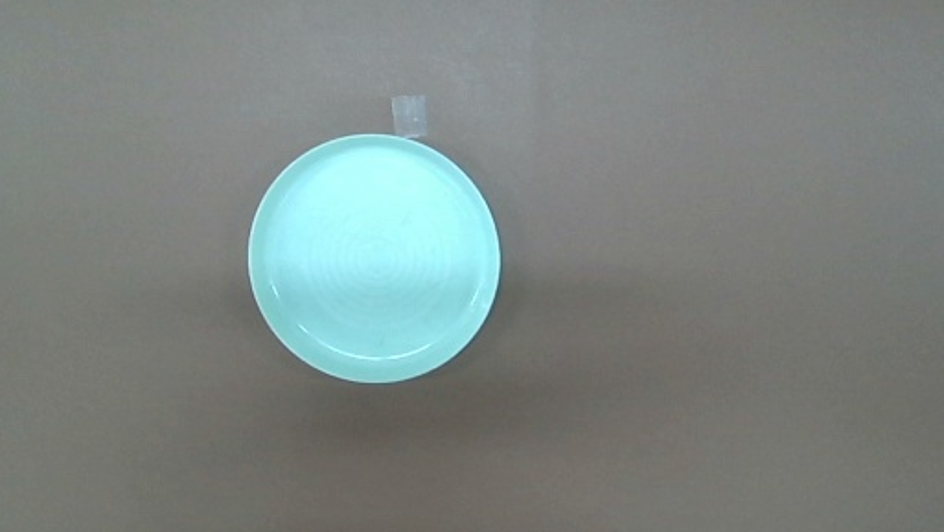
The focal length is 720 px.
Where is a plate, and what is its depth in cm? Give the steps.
Position in the image: (374, 238)
Opposite edges: (249, 258), (499, 258)
Size in pixels = 499 − 249 = 250 px
Actual size ≈ 18.5 cm
Depth = focal length × actual size / size in pixels = 720 × 18.5 / 250 = 53.3 cm
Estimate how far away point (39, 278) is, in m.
0.540
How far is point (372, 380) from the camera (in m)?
0.544
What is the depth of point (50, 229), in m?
0.534
